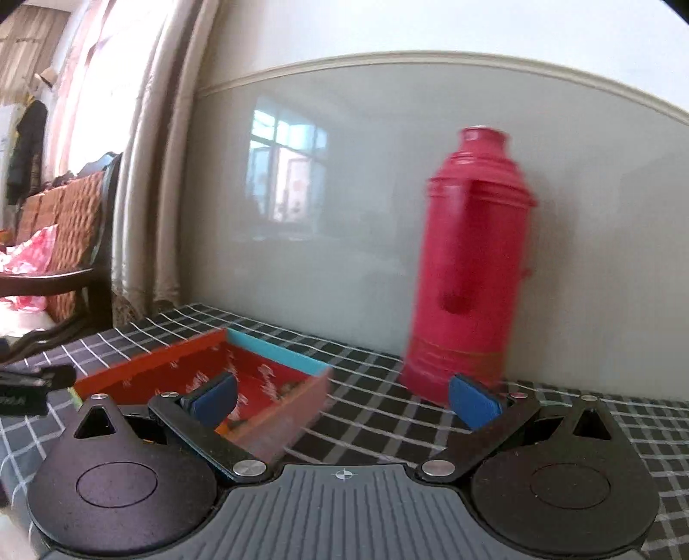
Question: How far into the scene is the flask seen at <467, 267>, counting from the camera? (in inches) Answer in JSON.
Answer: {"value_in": 13.6}

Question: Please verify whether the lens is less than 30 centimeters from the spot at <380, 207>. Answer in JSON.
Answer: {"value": false}

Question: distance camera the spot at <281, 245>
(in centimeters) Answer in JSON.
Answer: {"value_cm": 62.8}

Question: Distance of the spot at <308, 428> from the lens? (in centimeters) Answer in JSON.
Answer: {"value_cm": 32.6}

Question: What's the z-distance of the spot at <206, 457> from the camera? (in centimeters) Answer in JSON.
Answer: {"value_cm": 5.8}

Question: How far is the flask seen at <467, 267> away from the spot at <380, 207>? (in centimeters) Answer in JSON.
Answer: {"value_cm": 24.2}

